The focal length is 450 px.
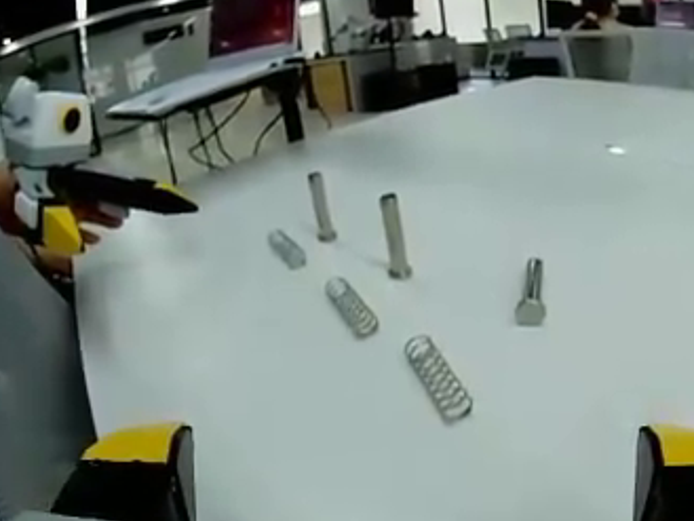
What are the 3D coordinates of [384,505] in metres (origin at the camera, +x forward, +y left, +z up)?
(0.156, -0.012, -0.096)

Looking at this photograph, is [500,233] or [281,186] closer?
[500,233]

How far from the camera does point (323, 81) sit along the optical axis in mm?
5040

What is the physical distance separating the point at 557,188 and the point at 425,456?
325 millimetres

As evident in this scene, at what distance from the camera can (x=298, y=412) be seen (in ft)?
0.700

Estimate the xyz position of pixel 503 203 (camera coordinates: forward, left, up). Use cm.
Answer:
(39.0, -14.3, 5.2)

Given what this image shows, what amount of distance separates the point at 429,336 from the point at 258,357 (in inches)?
3.99

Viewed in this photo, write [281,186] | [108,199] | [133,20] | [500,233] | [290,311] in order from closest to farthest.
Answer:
[290,311] < [500,233] < [108,199] < [281,186] < [133,20]

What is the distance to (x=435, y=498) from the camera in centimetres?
15.4

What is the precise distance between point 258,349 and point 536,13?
221.60 inches

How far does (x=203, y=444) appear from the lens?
0.667ft

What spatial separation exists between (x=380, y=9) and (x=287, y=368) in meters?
5.563

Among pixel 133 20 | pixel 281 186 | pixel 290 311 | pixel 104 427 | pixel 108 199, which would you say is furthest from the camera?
pixel 133 20

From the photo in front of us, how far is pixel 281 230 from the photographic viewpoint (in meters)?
0.402

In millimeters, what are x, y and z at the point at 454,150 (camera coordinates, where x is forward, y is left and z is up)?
(578, -144, 148)

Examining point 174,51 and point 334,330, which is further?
point 174,51

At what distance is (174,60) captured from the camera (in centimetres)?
508.0

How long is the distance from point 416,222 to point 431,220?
13mm

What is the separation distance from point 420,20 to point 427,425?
6079 millimetres

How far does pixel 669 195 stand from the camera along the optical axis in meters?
0.337

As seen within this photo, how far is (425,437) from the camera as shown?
184 millimetres

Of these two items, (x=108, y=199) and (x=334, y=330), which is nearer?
(x=334, y=330)

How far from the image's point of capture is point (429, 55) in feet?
16.149
